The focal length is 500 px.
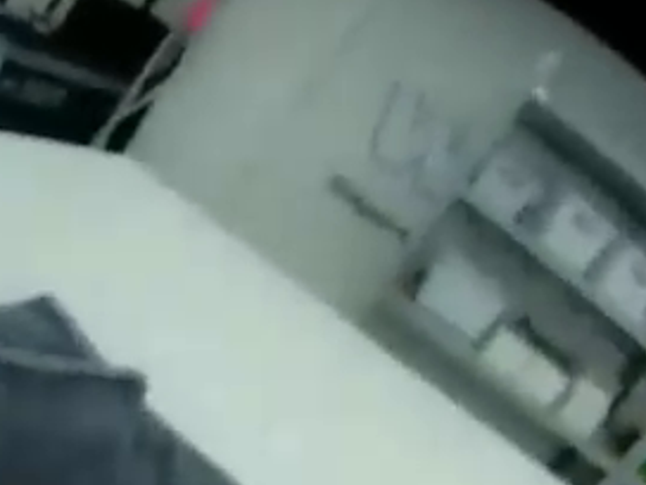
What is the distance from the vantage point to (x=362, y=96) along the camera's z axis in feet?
8.939

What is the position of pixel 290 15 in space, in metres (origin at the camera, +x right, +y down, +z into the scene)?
(-0.192, -1.339, 2.747)

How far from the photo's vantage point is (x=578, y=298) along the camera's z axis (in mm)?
2603

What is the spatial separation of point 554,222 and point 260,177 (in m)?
1.595

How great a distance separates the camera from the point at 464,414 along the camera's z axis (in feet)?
3.351

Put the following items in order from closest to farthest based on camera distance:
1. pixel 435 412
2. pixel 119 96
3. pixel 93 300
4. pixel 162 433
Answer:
pixel 162 433 < pixel 93 300 < pixel 435 412 < pixel 119 96

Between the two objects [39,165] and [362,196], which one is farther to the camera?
[362,196]

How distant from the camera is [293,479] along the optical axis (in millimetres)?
464

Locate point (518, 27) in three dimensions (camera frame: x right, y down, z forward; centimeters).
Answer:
(111.0, -127.3, 257.8)

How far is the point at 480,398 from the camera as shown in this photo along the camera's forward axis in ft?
8.830

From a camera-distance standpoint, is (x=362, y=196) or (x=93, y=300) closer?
(x=93, y=300)

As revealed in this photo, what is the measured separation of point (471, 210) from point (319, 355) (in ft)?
6.754

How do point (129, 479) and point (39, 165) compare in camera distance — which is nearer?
point (129, 479)

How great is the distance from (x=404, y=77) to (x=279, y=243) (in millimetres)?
1171

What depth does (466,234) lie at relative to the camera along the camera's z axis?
8.802 feet

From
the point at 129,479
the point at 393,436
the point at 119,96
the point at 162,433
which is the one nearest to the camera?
the point at 129,479

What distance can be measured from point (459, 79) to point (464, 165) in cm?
69.4

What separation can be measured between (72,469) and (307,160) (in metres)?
2.572

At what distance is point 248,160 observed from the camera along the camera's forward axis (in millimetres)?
2827

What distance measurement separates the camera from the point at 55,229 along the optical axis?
0.623 meters

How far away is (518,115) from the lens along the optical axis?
2461 mm

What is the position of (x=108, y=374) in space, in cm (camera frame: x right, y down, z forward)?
(-18.0, 10.6, 38.3)

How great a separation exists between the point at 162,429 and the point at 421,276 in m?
2.116
